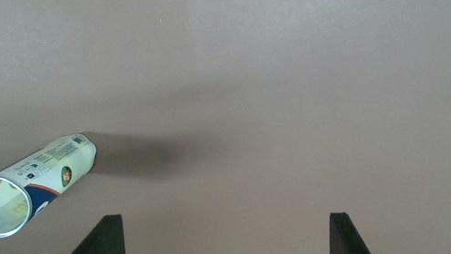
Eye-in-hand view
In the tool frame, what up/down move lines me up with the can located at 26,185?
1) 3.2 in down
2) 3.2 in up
1)
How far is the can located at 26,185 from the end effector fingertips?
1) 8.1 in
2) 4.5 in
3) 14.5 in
3)
